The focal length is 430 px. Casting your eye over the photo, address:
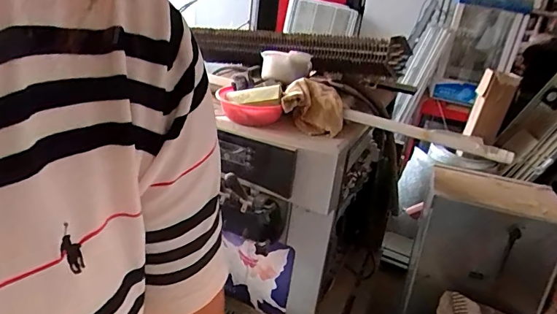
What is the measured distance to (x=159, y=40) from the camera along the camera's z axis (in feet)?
0.745

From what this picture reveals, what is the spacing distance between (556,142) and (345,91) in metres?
1.521

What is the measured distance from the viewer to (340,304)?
1612 mm

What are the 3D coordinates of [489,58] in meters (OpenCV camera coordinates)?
(1.153, -0.540, 2.363)

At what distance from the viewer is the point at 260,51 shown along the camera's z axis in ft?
3.929

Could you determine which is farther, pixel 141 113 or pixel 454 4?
pixel 454 4

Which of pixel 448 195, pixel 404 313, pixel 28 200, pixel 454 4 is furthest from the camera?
pixel 454 4

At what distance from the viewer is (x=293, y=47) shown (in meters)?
1.182

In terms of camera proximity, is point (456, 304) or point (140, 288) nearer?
point (140, 288)

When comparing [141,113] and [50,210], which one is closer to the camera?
[50,210]

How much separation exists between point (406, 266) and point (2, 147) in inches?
77.90

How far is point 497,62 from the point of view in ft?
7.344

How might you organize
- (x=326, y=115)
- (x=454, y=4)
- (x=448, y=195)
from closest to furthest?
(x=326, y=115)
(x=448, y=195)
(x=454, y=4)

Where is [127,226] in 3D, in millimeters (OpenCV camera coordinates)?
(-85, 39, 244)

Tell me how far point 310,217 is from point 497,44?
185.1cm

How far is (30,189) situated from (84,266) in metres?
0.051

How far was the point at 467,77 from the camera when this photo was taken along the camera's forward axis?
2424 millimetres

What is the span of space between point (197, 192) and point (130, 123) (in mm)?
81

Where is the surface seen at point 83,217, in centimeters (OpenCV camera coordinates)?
(-9.8, 3.1, 21.8)

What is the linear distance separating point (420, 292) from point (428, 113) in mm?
1375

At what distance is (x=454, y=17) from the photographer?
2251 millimetres

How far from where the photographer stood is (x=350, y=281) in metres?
1.669

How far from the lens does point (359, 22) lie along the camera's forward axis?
2.817m
